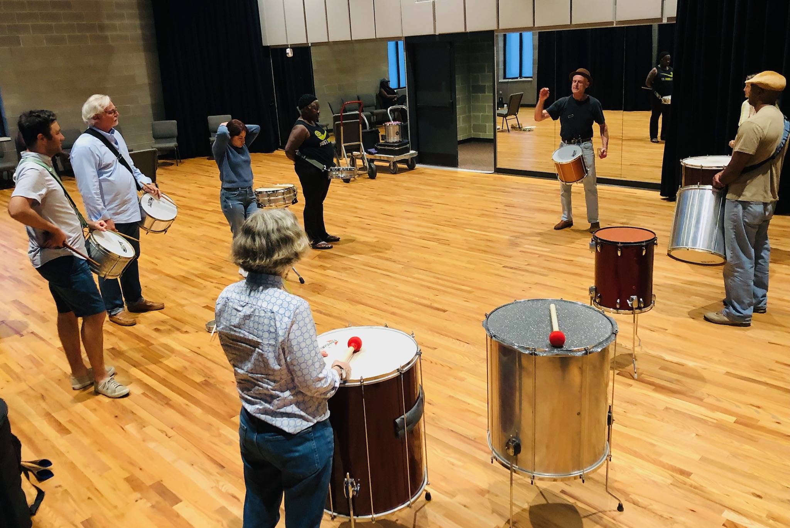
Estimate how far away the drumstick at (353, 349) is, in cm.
239.3
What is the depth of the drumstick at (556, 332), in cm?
225.6
